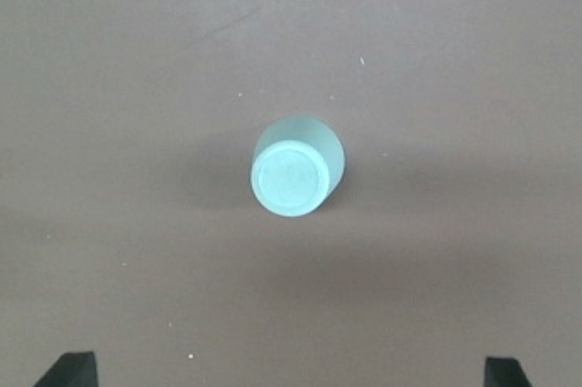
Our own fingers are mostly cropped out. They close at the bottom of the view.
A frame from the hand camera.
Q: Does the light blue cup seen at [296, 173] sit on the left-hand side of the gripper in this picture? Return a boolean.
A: true
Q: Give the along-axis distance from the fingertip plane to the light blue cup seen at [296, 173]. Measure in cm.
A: about 31.0 centimeters
